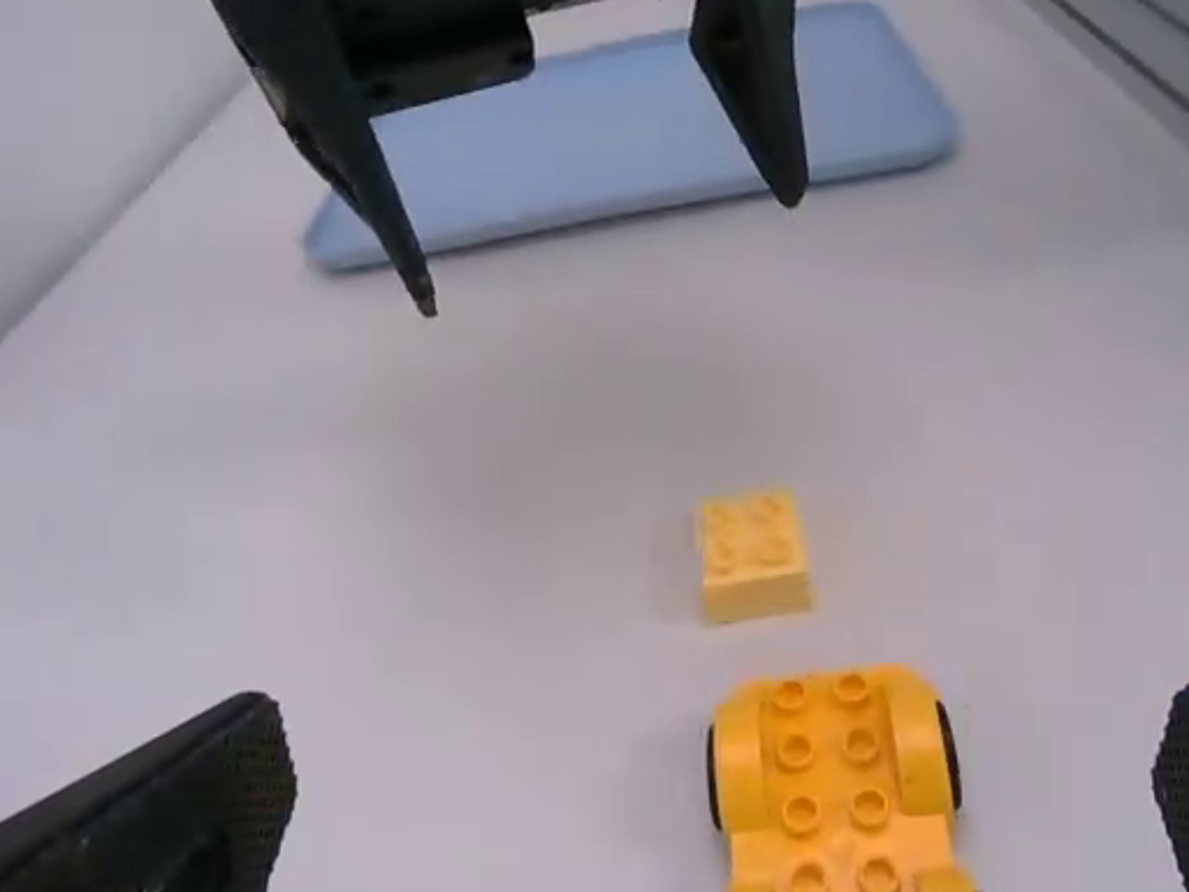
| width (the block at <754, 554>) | 3.4 cm. |
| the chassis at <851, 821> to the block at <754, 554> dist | 9.1 cm. |
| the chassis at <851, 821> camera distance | 21.1 cm. |
